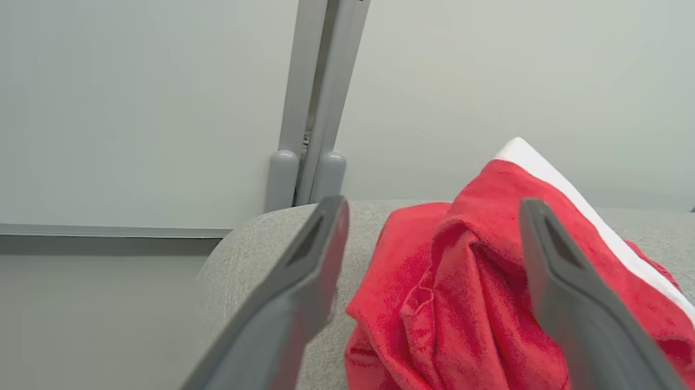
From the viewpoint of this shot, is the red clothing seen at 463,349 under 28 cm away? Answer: yes
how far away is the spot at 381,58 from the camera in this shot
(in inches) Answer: 23.0 in
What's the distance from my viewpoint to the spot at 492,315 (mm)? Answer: 175 mm
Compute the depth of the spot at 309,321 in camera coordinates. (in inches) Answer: 3.4 in
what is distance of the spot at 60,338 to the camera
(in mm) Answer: 616 mm
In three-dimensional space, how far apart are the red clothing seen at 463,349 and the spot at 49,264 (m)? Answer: 0.706 m
